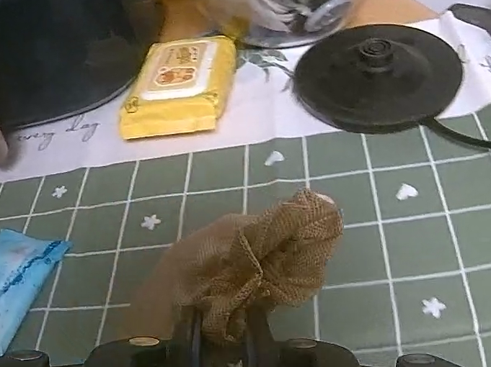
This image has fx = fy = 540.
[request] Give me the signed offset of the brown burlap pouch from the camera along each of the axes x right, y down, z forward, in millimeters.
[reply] (12, 16, 136)
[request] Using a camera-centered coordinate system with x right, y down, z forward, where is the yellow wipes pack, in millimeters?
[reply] (-37, -91, 464)
